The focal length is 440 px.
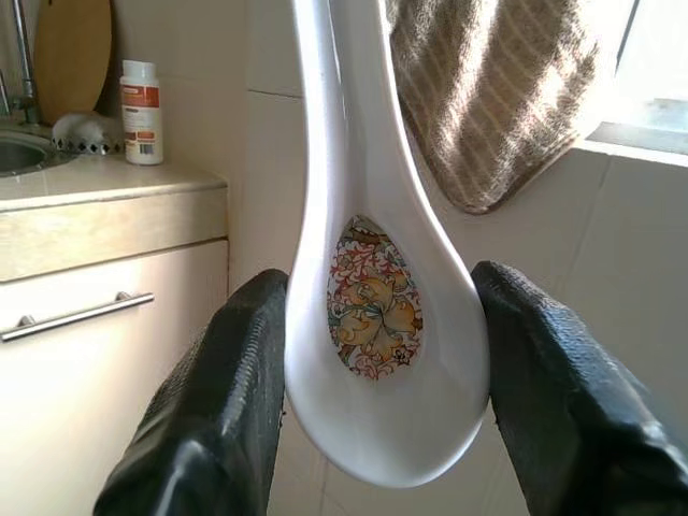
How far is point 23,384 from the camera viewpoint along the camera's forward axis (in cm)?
47.2

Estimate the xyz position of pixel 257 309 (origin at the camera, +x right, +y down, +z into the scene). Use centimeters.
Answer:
(-1.6, 1.0, 7.7)

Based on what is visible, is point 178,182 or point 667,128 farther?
point 178,182

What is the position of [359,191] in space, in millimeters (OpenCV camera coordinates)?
(3, -14, 101)

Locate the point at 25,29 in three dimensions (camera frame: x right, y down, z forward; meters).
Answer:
(-0.601, -0.416, 0.812)

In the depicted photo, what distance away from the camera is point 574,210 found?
31.0cm

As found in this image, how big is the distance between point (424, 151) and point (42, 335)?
44.6 centimetres

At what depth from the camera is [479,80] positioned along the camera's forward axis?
326 mm

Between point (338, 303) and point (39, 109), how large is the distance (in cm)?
98.3

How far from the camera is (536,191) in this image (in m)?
0.32

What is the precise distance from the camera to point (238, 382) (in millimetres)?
60

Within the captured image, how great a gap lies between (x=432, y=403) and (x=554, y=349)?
0.121 ft

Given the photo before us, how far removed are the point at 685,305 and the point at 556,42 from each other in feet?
0.64

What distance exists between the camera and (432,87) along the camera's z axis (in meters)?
0.34

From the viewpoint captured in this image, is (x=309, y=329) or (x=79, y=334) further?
(x=79, y=334)

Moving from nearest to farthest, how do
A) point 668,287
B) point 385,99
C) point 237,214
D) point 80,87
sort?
point 385,99 → point 668,287 → point 237,214 → point 80,87

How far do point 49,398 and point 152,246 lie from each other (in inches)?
8.16

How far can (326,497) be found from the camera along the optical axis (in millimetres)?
570

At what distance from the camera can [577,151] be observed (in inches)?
11.86

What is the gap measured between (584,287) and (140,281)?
18.89 inches

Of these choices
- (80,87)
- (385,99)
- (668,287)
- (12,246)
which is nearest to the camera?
(385,99)

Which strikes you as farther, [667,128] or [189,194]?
[189,194]

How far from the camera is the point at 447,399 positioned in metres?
0.09
